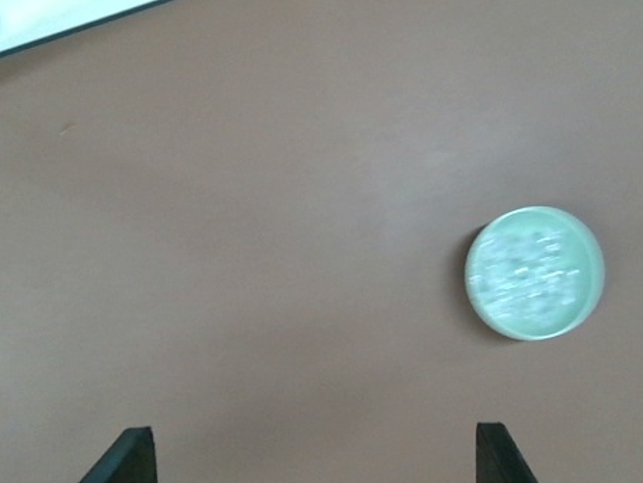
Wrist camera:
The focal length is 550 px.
Measured from the camera, the point at 179,58 is 24 inches away.
Going straight from the point at 555,431 to the point at 298,197 covers 15 inches.
The point at 298,197 has a depth from the camera of 24 inches.
Judging by eye, the point at 559,336 is 23 inches from the camera.
The camera sees the point at 25,421 at a depth of 24 inches.
